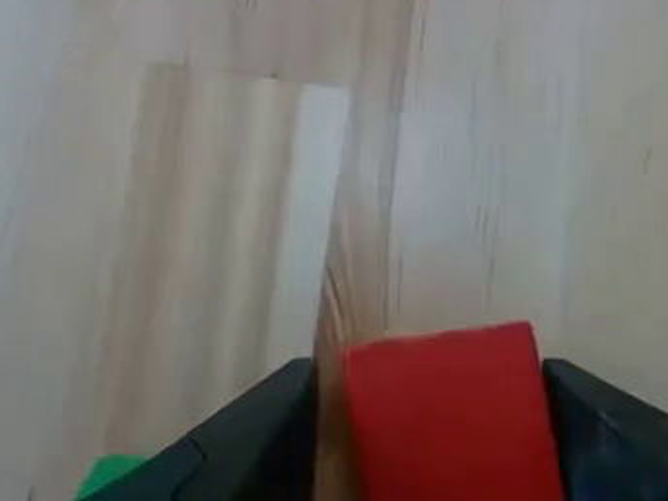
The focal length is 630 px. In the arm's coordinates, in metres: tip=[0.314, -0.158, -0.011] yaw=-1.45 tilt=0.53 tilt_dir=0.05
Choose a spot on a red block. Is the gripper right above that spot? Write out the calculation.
Red block: pixel (455, 461)
Where the gripper would land: (435, 391)
Offset right in the image ≈ 0.001 m
Offset up in the image ≈ -0.010 m
Image right, in the arm's axes = (cos(yaw), sin(yaw)) = (cos(-1.45), sin(-1.45)) = (0.121, -0.993)
Image up, in the arm's axes = (-sin(yaw), cos(yaw)) = (0.993, 0.121)
Move = offset right × image right + offset up × image up = 0.001 × (0.121, -0.993) + (-0.010) × (0.993, 0.121) = (-0.010, -0.002) m
New position = tip + move = (0.314, -0.158) + (-0.010, -0.002) = (0.304, -0.160) m
Distance to move = √((-0.010)² + (-0.002)²) = 0.010 m
Lined up (within 0.02 m)? 0.010 < 0.02, so yes
